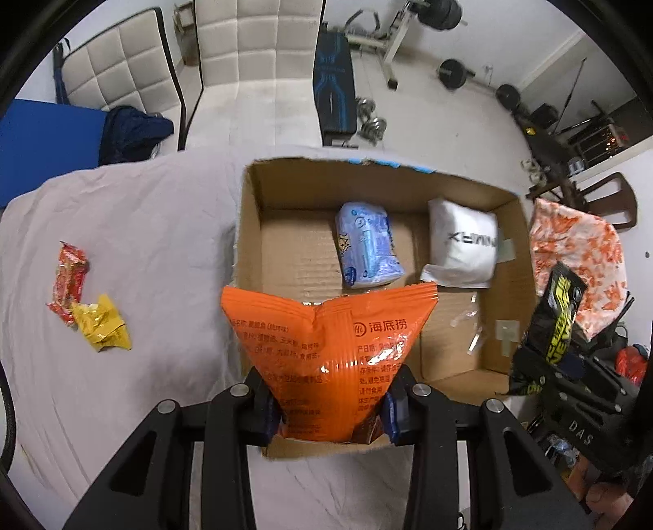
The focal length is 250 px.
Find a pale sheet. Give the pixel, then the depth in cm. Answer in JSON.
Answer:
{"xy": [143, 228], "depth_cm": 26.3}

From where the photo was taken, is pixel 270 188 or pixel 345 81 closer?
pixel 270 188

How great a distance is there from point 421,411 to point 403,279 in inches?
10.46

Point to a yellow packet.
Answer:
(104, 324)

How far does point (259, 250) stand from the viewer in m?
0.27

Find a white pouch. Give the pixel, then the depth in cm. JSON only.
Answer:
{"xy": [465, 245], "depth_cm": 26.6}

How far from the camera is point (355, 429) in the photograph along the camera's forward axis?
80mm

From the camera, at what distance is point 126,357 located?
238 millimetres

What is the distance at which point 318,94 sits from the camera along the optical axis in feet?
3.36

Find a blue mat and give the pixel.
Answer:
[45,135]

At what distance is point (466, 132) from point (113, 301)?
2032 mm

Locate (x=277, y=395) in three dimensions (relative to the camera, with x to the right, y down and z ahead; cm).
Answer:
(-1.7, 4.0, 7.6)

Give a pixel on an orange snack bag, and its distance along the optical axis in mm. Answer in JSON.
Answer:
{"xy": [327, 347], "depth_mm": 81}

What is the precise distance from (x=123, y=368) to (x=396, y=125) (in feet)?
5.21

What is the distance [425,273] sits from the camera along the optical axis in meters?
0.29

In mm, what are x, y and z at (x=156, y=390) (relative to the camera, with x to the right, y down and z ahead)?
(-221, 146, 242)

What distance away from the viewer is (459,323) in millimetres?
327

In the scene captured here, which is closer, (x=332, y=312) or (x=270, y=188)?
(x=332, y=312)

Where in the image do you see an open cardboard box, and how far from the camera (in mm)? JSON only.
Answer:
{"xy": [286, 261], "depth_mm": 291}

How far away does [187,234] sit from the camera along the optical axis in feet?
0.90

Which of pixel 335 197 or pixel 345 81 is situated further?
pixel 345 81

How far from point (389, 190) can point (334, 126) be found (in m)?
1.02

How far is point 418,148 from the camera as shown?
1.25 m
